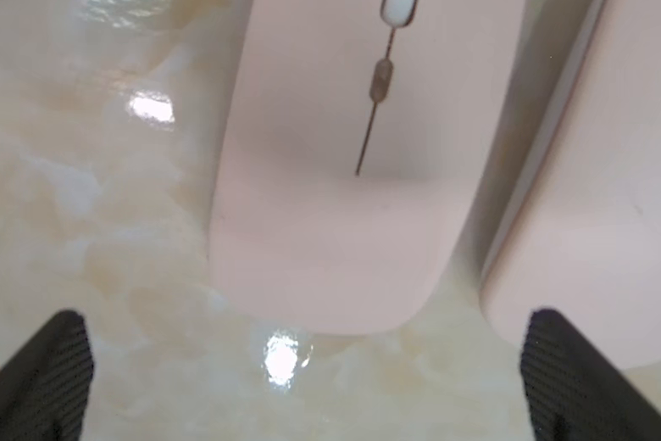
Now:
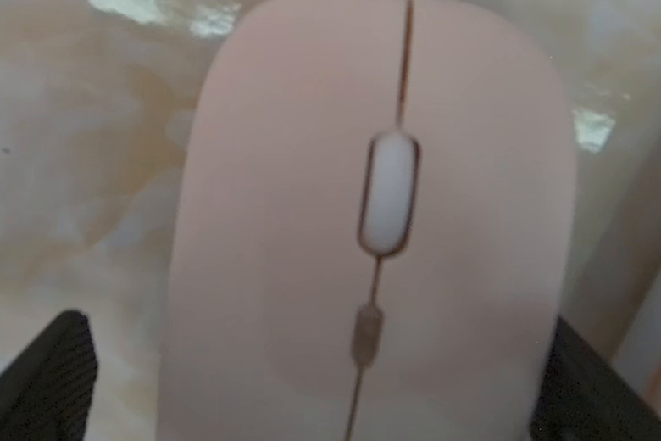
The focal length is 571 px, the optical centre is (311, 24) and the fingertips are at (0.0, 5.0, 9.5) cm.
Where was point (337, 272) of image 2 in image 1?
[363, 39]
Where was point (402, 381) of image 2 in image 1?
[405, 109]
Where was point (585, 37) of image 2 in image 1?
out of view
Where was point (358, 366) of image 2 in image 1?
[373, 102]
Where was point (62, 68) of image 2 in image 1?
out of view
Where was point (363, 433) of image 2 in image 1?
[375, 148]
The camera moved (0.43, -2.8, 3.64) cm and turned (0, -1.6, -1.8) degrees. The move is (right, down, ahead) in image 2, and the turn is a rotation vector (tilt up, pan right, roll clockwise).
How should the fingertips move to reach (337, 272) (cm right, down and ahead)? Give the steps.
Match in image 1: (363, 39)
Lens distortion: small
Without the rotation = (363, 39) rotated by (0, 1.6, 1.8) degrees = (379, 41)
Disparity in y = 41 − 272 = -231 px
Pixels from centre = 41 − 24 = 17 px
Depth = (focal length × move down − pixels from centre × move ahead) / disparity = (571 × (-2.8) − 17 × 3.64) / (-231) = (-1598.8 − 61.88) / (-231) = -1660.68 / (-231) = 7.2 cm
Right of the camera ≈ 0.3 cm
Down from the camera ≈ 2.9 cm
Offset = (right, down, depth) − fingertips = (0.3, 2.9, 7.2) − (0.0, 5.0, 9.5) = (0.3, -2.1, -2.3) cm
Between the fingers? no
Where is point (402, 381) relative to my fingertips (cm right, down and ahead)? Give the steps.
Match in image 1: (405, 109)
Lens distortion: small
Without the rotation = (405, 109) rotated by (0, 1.6, 1.8) degrees = (419, 113)
Disparity in y = 113 − 381 = -268 px
Pixels from centre = 113 − 24 = 89 px
Depth = (focal length × move down − pixels from centre × move ahead) / disparity = (571 × (-2.8) − 89 × 3.64) / (-268) = (-1598.8 − 323.96) / (-268) = -1922.76 / (-268) = 7.2 cm
Right of the camera ≈ 1.1 cm
Down from the camera ≈ 4.2 cm
Offset = (right, down, depth) − fingertips = (1.1, 4.2, 7.2) − (0.0, 5.0, 9.5) = (1.1, -0.8, -2.3) cm
Between the fingers? no
